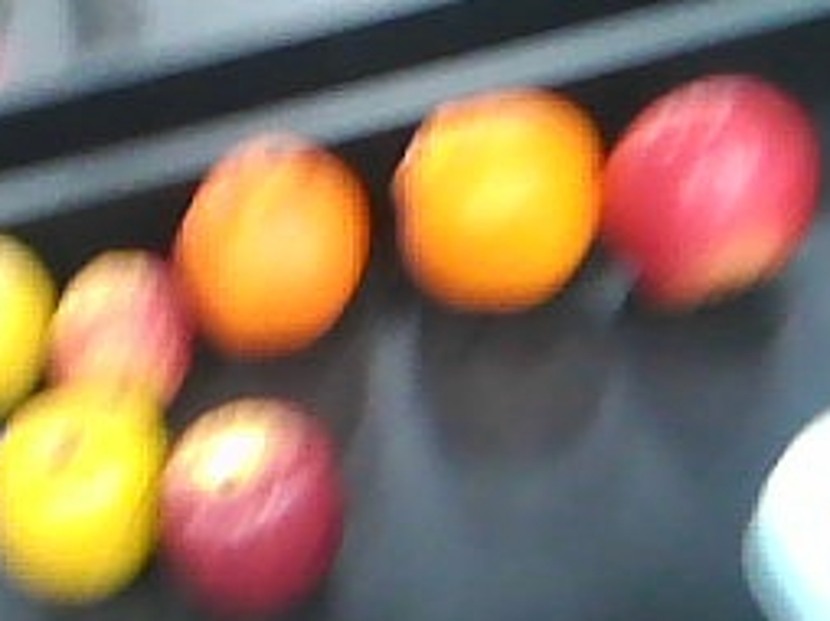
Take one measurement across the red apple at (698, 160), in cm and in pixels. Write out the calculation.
Actual size: about 9.5 cm
Opposite edges: (666, 95), (758, 279)
Apparent size = sqrt((758 - 666)^2 + (279 - 95)^2) = 206 px
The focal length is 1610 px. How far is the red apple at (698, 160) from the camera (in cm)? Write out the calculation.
Depth = focal length * actual size / apparent size = 1610 * 9.5 / 206 = 74.2 cm
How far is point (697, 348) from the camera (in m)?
0.758
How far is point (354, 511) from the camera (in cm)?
71.9
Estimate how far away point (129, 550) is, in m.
0.683
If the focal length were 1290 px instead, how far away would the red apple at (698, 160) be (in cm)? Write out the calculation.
Depth = focal length * actual size / apparent size = 1290 * 9.5 / 206 = 59.5 cm
